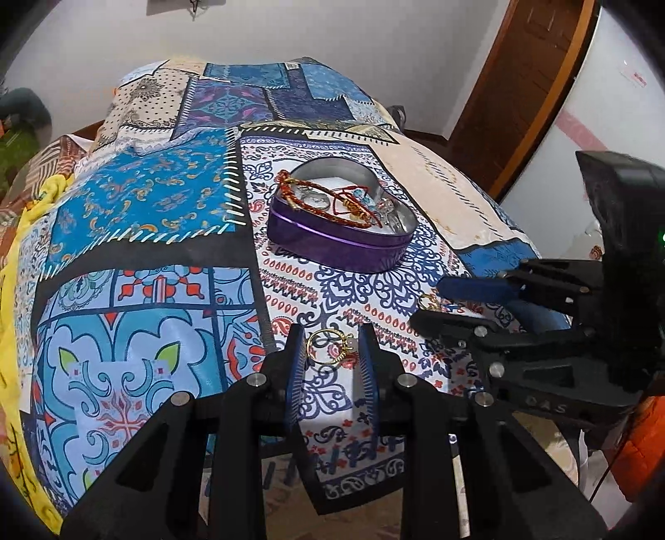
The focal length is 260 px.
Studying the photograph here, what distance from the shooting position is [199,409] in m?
0.064

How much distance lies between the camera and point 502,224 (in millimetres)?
294

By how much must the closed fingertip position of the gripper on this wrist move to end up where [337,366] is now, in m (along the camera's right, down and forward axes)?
(0.003, 0.018, 0.000)

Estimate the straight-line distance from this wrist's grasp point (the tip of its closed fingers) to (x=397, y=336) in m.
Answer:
0.043

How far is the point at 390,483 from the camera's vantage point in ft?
0.270

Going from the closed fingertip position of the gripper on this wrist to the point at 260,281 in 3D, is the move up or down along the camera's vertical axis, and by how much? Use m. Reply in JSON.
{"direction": "up", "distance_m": 0.026}

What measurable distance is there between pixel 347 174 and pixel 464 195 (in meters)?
0.195

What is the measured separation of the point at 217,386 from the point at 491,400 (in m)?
0.122

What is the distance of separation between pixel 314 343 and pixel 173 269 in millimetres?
99

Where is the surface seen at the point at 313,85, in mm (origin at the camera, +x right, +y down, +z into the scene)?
(-57, -518, 594)

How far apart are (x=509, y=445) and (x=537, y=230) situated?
4.031 feet

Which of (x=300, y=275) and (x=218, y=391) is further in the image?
(x=300, y=275)

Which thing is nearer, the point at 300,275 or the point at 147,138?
the point at 300,275

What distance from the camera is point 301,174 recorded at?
0.609 feet

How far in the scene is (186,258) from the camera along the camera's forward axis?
0.150 metres

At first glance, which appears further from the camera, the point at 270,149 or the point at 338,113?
the point at 338,113

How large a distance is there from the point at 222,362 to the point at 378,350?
82 millimetres

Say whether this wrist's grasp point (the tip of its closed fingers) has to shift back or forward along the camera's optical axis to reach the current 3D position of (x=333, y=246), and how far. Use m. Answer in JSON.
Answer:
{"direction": "forward", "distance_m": 0.026}

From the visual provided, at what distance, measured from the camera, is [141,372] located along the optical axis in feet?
0.327

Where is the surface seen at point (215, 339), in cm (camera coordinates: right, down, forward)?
(-6.5, 4.0, 12.7)

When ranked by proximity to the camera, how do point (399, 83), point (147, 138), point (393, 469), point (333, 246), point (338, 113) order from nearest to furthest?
point (393, 469), point (333, 246), point (147, 138), point (338, 113), point (399, 83)

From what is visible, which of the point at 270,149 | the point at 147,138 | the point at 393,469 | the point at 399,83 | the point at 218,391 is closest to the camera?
the point at 393,469

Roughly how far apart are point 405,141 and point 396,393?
417 mm

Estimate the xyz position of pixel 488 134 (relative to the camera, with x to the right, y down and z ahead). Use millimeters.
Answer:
(1183, -1012, 1484)

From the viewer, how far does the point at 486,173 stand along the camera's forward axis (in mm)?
1579

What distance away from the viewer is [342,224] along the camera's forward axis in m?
0.145

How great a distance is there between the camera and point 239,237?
0.583ft
